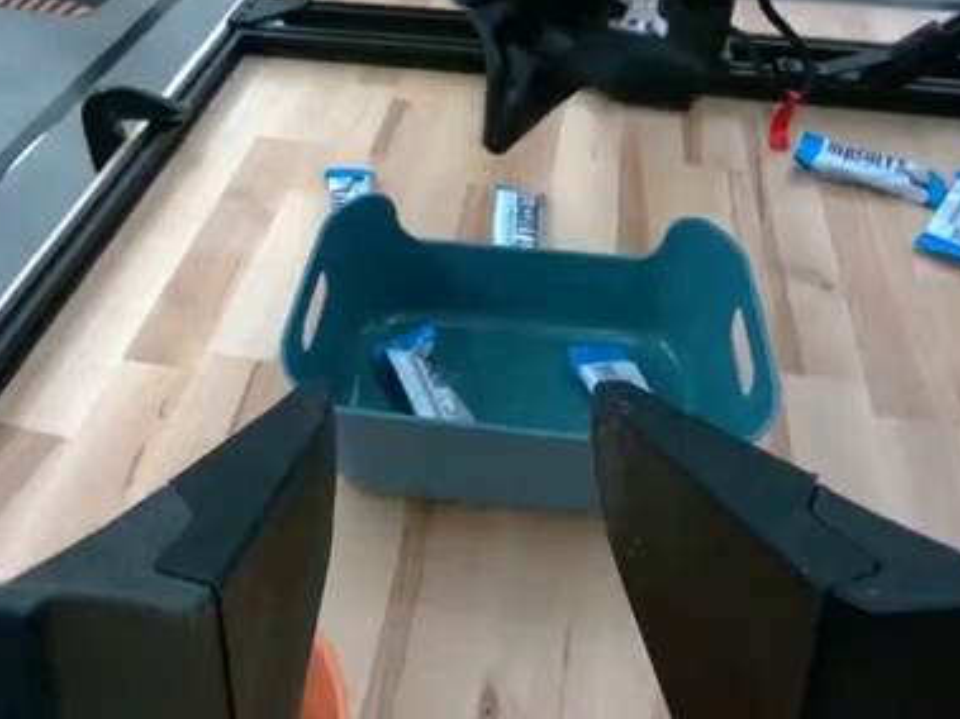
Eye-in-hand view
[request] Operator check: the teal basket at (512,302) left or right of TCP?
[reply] right
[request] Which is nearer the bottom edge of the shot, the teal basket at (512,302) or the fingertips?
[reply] The fingertips
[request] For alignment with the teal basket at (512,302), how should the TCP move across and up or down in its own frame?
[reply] Right: 2.1 in / down: 4.4 in
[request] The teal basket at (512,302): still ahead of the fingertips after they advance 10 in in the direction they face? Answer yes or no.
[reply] Yes
